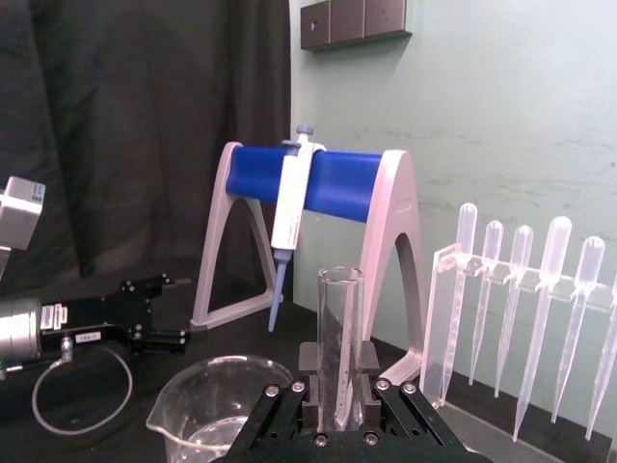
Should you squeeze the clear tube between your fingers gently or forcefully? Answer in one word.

Gently

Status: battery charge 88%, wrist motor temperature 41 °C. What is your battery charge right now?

My battery charge is 88%.

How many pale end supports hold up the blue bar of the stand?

Two supports

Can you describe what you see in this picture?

Your gripper is holding a clear tube over a dark work surface, with a glass beaker, a pipette hanging on a blue stand, a rack of plastic droppers and some robotic equipment around it.

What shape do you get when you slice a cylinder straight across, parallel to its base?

Slicing a cylinder parallel to its base gives a circle.

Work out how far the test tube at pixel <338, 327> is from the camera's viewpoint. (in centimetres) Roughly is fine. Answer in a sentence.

The camera is separated from the test tube at pixel <338, 327> by 14 centimeters.

